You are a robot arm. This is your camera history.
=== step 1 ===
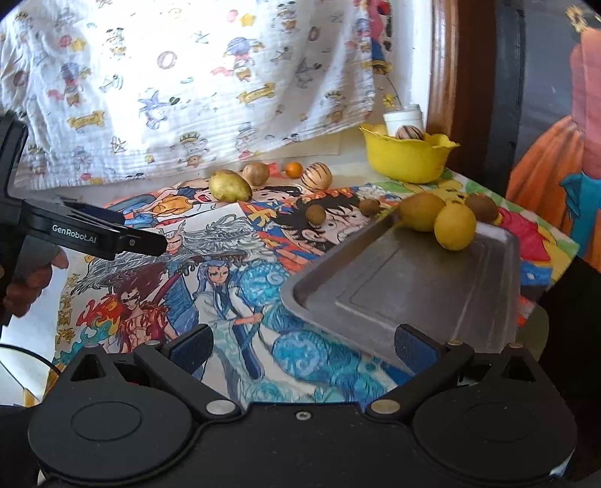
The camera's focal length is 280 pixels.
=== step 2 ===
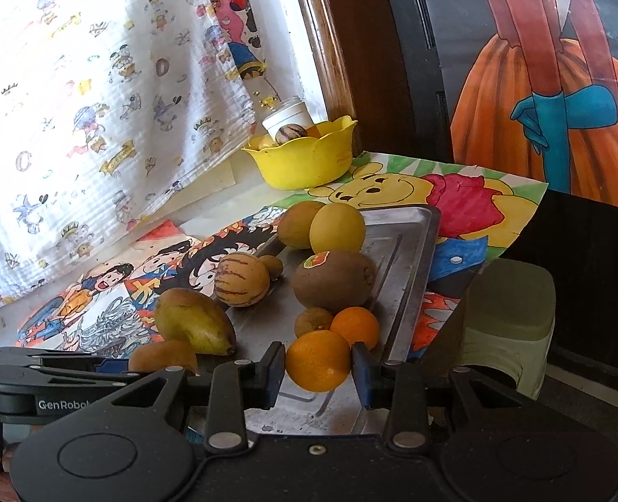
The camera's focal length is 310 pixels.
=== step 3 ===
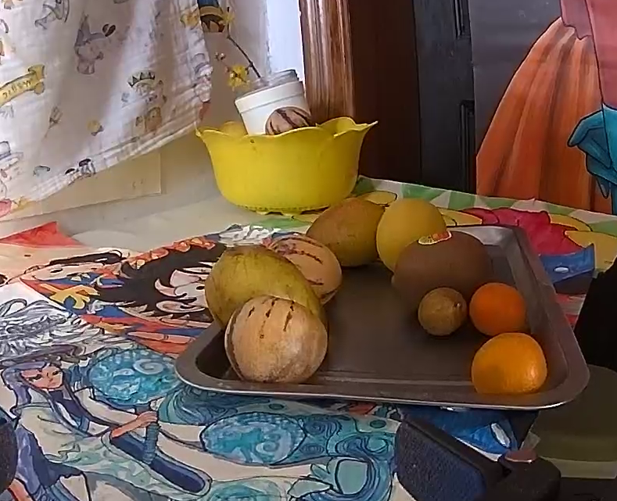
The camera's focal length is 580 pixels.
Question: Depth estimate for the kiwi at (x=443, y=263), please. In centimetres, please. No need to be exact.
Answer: 35 cm

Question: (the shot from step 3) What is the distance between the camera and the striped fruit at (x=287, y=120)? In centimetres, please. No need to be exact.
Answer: 61 cm

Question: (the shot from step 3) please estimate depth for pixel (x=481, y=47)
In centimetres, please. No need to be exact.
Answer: 88 cm

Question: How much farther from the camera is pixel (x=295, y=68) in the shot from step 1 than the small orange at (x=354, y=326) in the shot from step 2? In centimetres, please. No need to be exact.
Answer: 25 cm

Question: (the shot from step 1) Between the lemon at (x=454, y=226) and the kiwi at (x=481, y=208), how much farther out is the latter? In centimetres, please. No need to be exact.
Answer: 9 cm

